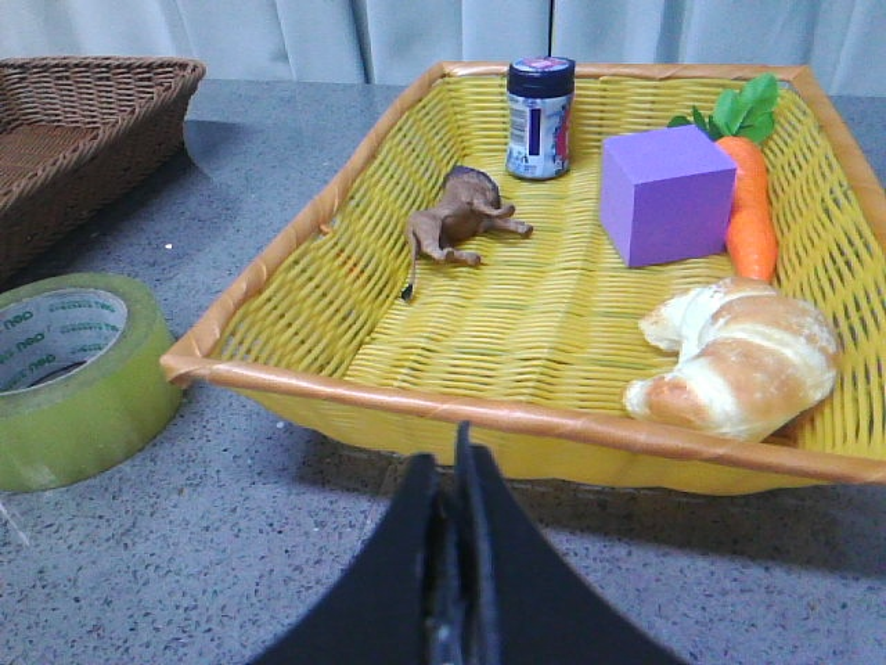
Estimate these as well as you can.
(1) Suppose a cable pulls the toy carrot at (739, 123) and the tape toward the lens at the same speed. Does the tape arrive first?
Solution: yes
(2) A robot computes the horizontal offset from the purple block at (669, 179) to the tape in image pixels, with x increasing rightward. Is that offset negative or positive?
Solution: negative
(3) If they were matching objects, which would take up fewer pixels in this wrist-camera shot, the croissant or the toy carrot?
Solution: the toy carrot
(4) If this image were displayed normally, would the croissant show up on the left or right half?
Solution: right
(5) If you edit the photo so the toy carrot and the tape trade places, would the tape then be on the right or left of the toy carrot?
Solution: right
